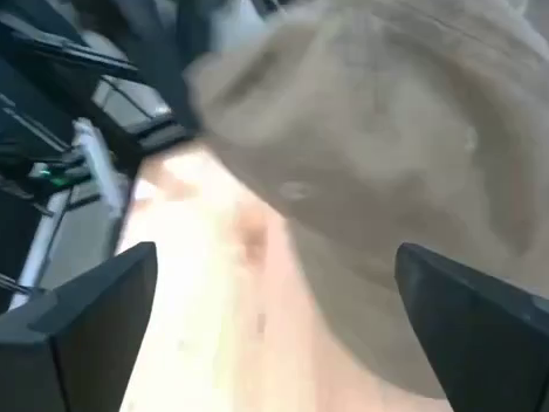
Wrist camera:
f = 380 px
- Give me the range from the camera to the spot at (96, 90).
Options: 6.4 inches | 11.6 inches | 3.5 inches | 21.1 inches
- 21.1 inches
- The spot at (94, 96) is how far from the camera?
Options: 21.5 inches | 11.1 inches | 5.7 inches
- 21.5 inches
- i need the depth for the spot at (145, 286)
Options: 3.8 inches | 2.5 inches
- 3.8 inches
- From where this photo was taken, how far away is the spot at (148, 283)?
Options: 6.7 inches | 4.0 inches | 11.5 inches | 2.3 inches
- 4.0 inches
- Guess how far the spot at (207, 200) is from the lens.
Options: 19.0 inches | 11.3 inches
- 19.0 inches
